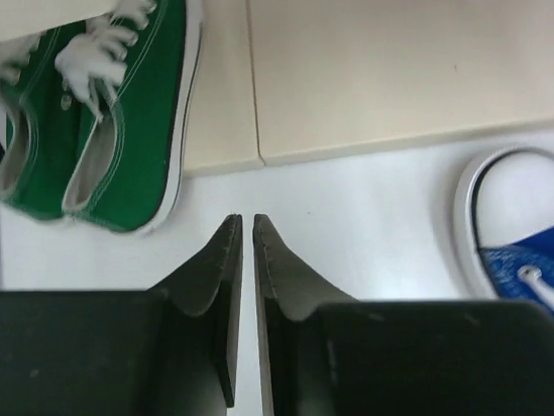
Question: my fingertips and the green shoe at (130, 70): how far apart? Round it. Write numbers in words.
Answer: Eighteen centimetres

